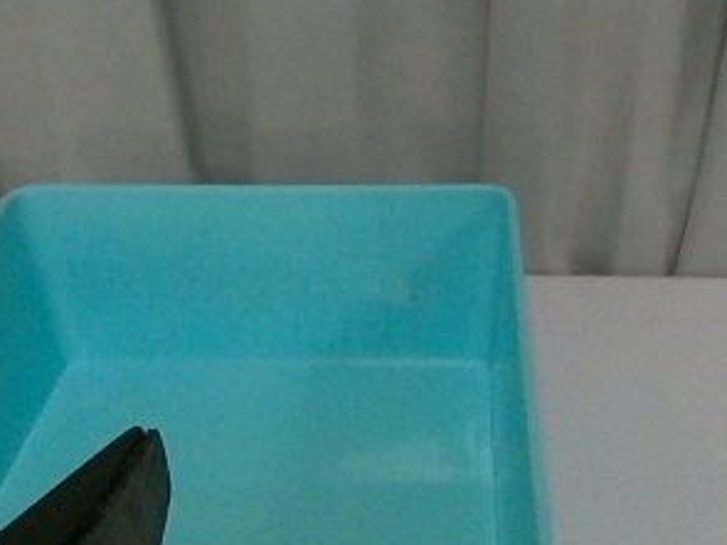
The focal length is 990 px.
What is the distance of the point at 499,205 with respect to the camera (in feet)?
1.408

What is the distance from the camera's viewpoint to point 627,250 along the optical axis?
52.4 cm

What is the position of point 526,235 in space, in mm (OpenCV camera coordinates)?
(88, -20, 522)

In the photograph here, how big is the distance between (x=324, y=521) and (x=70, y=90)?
238mm

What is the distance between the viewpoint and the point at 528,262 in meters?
0.533

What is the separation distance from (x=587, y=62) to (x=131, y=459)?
15.87 inches

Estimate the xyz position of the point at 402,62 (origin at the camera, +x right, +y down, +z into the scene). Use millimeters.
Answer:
(20, -101, 473)

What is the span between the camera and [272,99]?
1.586 ft

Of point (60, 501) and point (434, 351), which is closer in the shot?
point (60, 501)

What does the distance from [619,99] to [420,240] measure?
12.6 centimetres

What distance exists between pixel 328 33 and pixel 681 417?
252mm

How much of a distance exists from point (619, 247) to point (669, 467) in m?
0.129

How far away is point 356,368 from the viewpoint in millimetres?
491

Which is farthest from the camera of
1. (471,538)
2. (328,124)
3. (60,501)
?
(328,124)

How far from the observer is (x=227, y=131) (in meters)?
0.504

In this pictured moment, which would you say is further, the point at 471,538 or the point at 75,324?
the point at 75,324

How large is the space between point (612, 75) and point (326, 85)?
5.44 inches

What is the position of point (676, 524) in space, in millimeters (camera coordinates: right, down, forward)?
(136, 109, 419)

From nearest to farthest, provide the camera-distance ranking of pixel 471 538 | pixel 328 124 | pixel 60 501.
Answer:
pixel 60 501 → pixel 471 538 → pixel 328 124

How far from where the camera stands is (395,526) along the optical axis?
0.421 m

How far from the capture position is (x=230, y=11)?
1.516 feet

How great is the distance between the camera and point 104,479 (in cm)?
9.1
